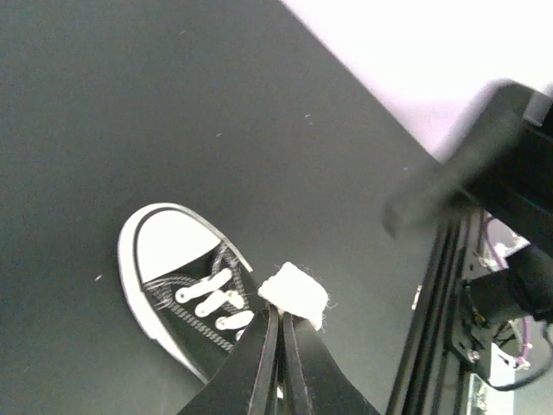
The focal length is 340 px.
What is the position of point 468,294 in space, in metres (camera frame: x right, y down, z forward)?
(0.259, 0.114, 0.457)

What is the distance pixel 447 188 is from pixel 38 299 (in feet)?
0.806

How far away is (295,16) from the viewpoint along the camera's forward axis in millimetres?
628

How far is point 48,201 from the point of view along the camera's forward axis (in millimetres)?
249

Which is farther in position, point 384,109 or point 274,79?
point 384,109

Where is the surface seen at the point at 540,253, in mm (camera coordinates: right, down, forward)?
(299, 49, 382)

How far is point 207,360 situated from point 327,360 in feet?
0.611

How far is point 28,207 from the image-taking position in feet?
0.787

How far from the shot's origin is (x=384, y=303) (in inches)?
15.16

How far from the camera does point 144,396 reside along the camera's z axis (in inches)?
8.75

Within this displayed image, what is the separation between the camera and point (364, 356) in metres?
0.333

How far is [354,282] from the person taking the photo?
375mm

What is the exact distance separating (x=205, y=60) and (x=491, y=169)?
0.371m

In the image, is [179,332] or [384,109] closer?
[179,332]

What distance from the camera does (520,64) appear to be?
1.800 ft

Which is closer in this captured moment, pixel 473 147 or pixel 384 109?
pixel 473 147

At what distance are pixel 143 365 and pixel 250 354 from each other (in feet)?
0.665

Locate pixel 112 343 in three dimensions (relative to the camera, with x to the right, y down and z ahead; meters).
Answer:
(-0.111, 0.090, 0.227)

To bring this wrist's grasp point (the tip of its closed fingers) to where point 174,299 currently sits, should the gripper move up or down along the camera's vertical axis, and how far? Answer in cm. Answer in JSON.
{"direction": "down", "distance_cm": 2.7}

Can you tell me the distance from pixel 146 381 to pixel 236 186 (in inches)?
7.60

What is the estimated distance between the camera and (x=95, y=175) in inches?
10.92

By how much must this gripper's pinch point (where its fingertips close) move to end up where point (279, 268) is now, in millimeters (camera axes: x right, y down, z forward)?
(1, 23, 234)

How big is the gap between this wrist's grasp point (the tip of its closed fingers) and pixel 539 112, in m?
0.134

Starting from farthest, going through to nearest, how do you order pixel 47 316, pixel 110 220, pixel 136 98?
pixel 136 98
pixel 110 220
pixel 47 316

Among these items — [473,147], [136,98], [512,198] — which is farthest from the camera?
[136,98]

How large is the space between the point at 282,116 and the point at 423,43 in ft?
1.117

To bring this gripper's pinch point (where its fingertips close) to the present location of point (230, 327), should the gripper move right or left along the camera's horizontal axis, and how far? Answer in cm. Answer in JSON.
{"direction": "left", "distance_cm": 3.3}
